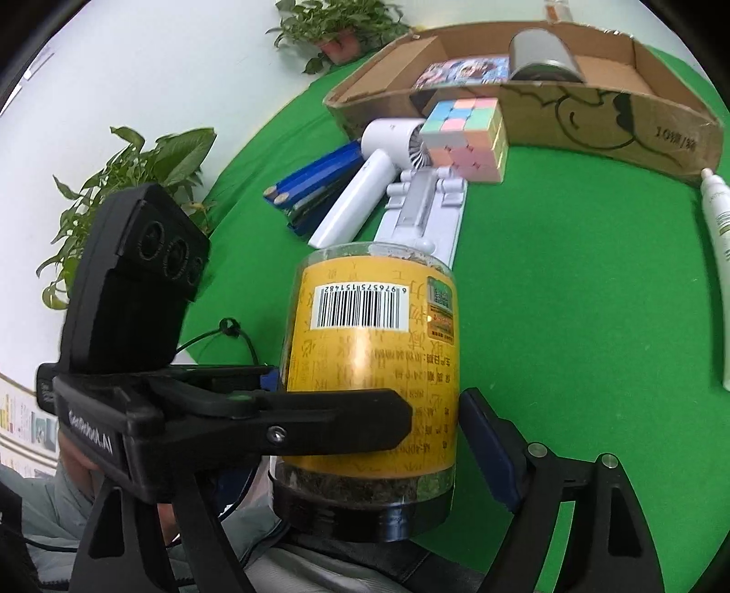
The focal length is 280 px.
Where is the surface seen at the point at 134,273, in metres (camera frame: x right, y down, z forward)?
(-0.086, -0.016, 0.076)

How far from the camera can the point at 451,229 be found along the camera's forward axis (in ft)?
0.62

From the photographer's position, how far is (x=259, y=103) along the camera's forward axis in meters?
0.69

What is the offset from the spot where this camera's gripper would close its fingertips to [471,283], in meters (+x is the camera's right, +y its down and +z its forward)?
(0.069, -0.058, 0.053)

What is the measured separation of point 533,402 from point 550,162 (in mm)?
205

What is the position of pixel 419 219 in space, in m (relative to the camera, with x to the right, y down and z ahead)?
(0.037, -0.070, 0.193)

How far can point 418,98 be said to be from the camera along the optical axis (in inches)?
8.09

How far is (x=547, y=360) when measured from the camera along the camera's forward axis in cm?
13.8

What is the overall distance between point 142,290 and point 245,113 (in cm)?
92.5

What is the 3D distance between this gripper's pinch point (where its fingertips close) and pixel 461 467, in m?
0.07

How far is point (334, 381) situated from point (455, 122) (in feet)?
0.69

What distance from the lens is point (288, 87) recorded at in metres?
0.73

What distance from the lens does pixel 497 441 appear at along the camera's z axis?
0.240 feet

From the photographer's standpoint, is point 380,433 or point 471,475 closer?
point 380,433

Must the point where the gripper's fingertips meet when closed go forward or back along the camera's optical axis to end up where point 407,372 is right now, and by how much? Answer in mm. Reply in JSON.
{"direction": "back", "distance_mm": 41}

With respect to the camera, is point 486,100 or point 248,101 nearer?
point 486,100

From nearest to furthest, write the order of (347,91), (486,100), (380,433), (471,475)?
(380,433), (471,475), (486,100), (347,91)

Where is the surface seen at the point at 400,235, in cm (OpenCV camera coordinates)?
(2.3, -5.7, 19.3)

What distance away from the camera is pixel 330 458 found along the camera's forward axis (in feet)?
0.25

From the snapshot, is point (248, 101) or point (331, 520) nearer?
point (331, 520)

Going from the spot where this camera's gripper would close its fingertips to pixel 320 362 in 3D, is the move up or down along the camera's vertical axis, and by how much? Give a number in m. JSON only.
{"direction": "up", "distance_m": 0.021}

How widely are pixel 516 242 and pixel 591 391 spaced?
0.372 ft

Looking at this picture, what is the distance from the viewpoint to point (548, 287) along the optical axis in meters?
0.15

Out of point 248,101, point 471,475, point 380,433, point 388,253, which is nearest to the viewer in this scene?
point 380,433

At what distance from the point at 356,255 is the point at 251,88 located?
0.98m

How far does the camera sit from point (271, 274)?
11.58 inches

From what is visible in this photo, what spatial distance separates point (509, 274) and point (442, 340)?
10.6 cm
